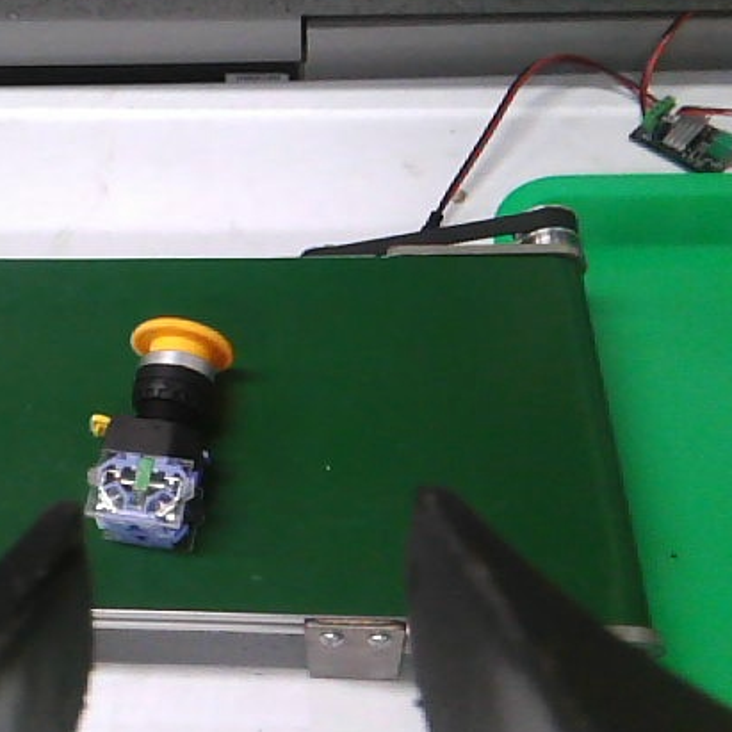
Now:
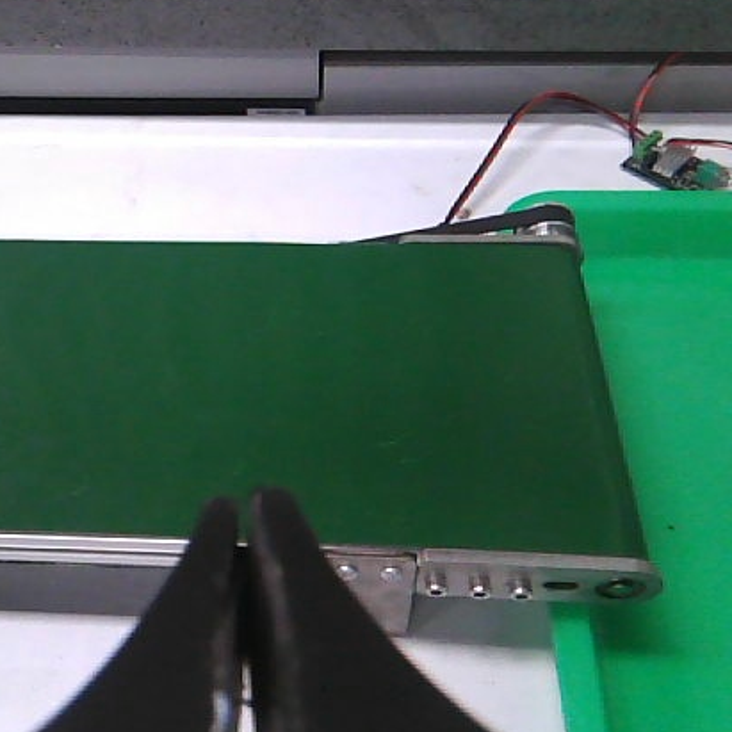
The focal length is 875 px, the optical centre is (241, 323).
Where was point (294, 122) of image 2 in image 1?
[276, 90]
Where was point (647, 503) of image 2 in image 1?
[650, 529]
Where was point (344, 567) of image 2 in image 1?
[329, 634]
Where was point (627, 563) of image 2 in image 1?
[630, 632]
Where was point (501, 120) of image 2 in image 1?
[502, 84]
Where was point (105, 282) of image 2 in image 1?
[68, 307]
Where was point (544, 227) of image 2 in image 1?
[544, 233]
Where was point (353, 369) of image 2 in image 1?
[336, 407]
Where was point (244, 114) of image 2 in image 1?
[222, 81]
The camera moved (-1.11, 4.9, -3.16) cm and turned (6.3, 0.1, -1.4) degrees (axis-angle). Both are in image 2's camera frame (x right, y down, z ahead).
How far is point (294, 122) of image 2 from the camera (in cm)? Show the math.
In image 1: (276, 90)
Lens distortion: small
Without the rotation = (276, 90) rotated by (-6.3, -0.1, 1.4) degrees = (278, 191)
Parallax in y = 191 - 122 = 69 px
Pixels from centre = 191 - 323 = -132 px
Depth = (focal length × move down - pixels from centre × move ahead) / parallax = (875 × 4.9 - (-132) × (-3.16)) / 69 = (4287.5 - 417.12) / 69 = 3870.38 / 69 = 56.1 cm
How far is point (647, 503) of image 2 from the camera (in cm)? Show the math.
In image 1: (650, 529)
Lens distortion: small
Without the rotation = (650, 529) rotated by (-6.3, -0.1, 1.4) degrees = (655, 644)
Parallax in y = 644 - 503 = 141 px
Pixels from centre = 644 - 323 = 321 px
Depth = (focal length × move down - pixels from centre × move ahead) / parallax = (875 × 4.9 - 321 × (-3.16)) / 141 = (4287.5 - (-1014.36)) / 141 = 5301.86 / 141 = 37.6 cm
